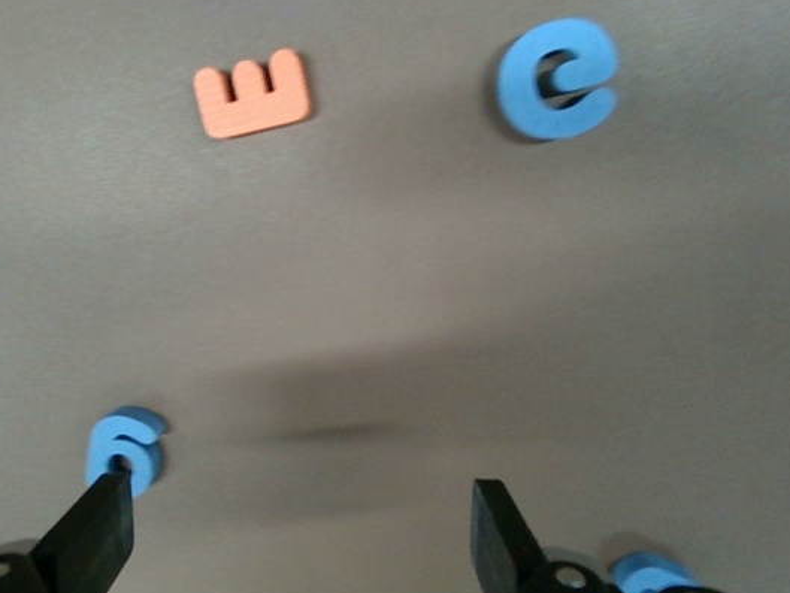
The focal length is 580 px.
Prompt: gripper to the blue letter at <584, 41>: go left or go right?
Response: Right.

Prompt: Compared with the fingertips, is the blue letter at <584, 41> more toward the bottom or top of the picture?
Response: Top.

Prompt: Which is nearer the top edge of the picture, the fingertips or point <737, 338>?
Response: Point <737, 338>.

